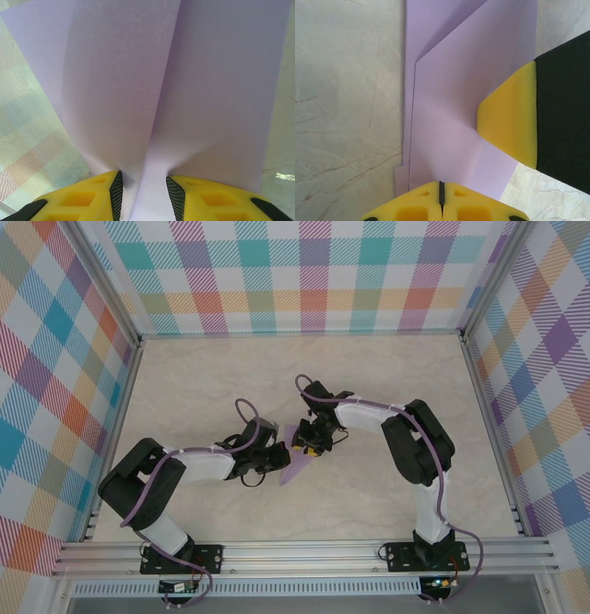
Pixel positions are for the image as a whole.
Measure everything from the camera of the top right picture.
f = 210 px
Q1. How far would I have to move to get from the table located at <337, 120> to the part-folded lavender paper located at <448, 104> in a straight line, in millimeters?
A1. Just about 50 mm.

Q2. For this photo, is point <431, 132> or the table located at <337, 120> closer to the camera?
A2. The table located at <337, 120> is in front.

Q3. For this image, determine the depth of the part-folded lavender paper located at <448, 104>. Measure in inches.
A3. I'd estimate 4.0 in.

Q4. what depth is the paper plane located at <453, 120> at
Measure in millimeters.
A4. About 105 mm from the camera.

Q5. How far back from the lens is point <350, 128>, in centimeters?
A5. It's 7.6 cm away.

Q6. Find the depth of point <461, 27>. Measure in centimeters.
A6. About 10.5 cm.

